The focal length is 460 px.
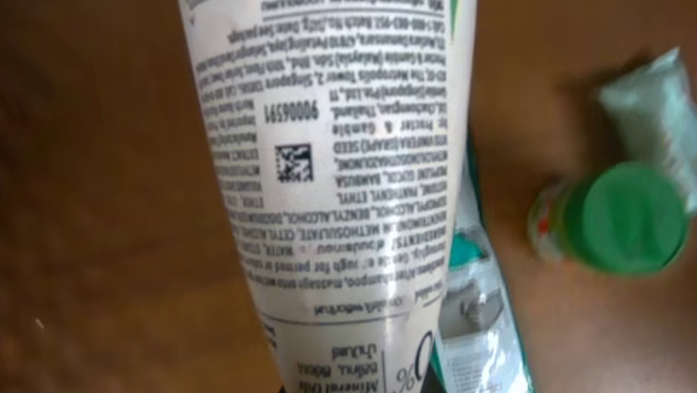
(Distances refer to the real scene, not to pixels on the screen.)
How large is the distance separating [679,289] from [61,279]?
1.532ft

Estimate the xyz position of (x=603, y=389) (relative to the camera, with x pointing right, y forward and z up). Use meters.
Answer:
(0.192, 0.336, -0.145)

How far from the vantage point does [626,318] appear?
34.5cm

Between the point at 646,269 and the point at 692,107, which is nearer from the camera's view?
the point at 646,269

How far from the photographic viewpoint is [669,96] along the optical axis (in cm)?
33.7

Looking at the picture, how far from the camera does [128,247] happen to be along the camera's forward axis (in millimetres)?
344

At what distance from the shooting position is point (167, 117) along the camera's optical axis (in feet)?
1.17

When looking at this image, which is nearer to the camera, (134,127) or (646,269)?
(646,269)

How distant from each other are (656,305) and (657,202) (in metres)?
0.12

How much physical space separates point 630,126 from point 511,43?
11.3 cm

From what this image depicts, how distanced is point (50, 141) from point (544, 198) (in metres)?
0.37

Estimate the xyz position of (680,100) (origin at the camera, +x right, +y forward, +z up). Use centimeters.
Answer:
(25.3, 33.9, 7.3)

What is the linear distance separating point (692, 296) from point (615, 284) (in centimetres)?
6.4

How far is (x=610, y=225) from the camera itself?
26.9cm

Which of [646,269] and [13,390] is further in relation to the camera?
[13,390]

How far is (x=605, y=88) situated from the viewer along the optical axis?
0.36 meters

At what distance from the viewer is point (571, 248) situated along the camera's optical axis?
293 millimetres

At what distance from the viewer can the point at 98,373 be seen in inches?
13.02

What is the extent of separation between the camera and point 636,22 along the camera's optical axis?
1.247 ft

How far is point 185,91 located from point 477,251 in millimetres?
252

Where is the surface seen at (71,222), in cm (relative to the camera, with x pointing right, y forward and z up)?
(-20.3, 34.5, -1.9)
